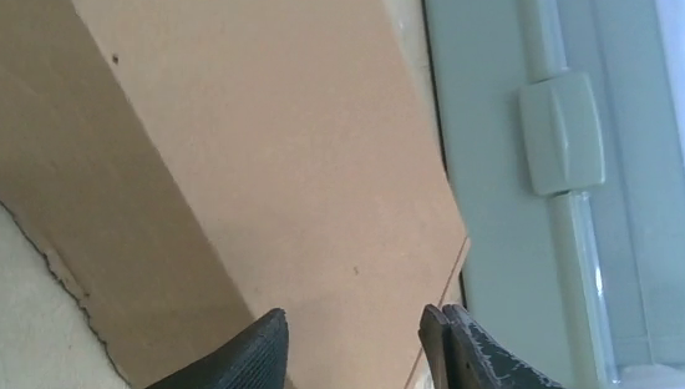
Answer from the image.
depth of the spot at pixel (142, 109)	14.2 cm
measured depth of the spot at pixel (562, 256)	40.5 cm
estimated depth of the spot at pixel (297, 192)	19.1 cm
point-to-point distance the spot at pixel (562, 256)–the spot at pixel (292, 258)	29.5 cm
